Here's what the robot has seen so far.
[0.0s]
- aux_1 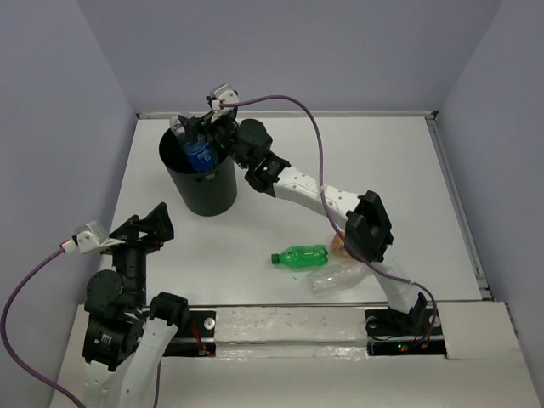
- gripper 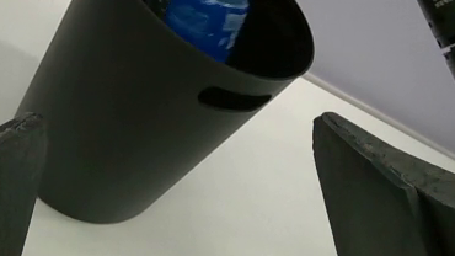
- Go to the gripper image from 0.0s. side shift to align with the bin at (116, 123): 0.057 m to the left
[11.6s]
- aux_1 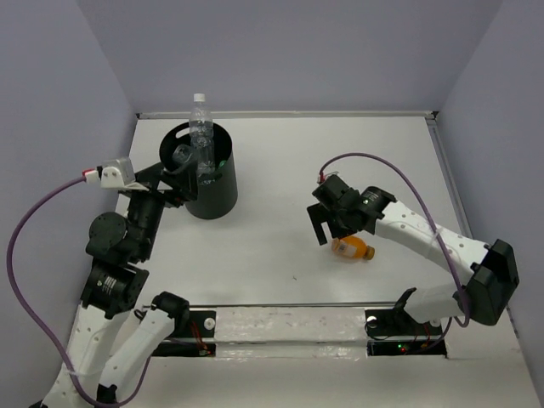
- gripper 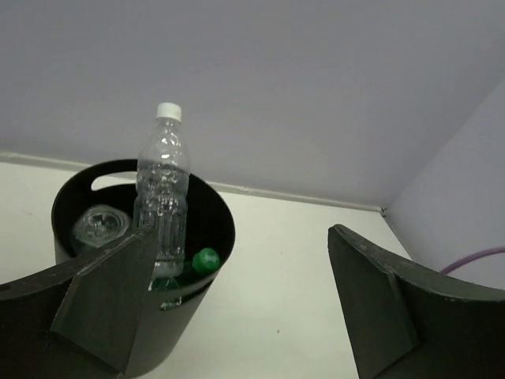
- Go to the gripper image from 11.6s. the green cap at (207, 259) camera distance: 0.369 m
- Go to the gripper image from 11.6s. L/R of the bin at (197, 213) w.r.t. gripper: left
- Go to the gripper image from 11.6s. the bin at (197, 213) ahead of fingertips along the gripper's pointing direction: 0.173 m
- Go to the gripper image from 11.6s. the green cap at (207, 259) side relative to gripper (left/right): left
